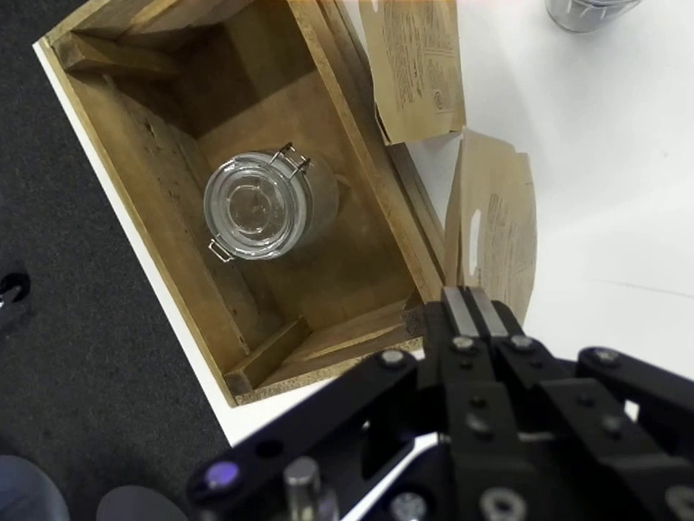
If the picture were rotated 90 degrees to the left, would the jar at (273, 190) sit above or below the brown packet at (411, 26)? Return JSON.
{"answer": "below"}
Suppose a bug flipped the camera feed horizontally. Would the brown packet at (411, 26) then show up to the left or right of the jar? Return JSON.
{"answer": "left"}
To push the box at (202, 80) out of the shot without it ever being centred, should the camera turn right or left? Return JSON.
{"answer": "right"}
